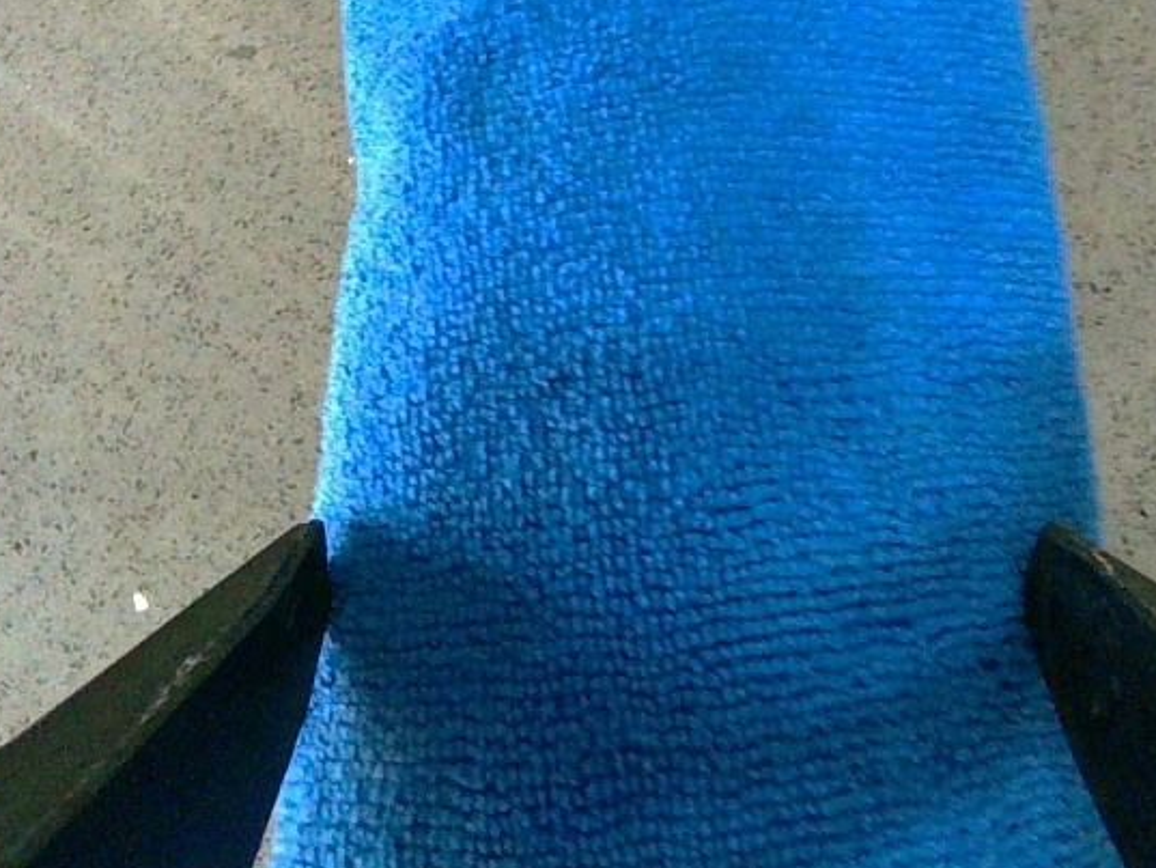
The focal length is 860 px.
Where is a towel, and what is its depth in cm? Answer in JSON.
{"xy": [707, 418], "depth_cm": 9.4}
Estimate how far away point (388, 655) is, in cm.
9.2
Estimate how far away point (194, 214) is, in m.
0.329
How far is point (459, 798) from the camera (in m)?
0.085
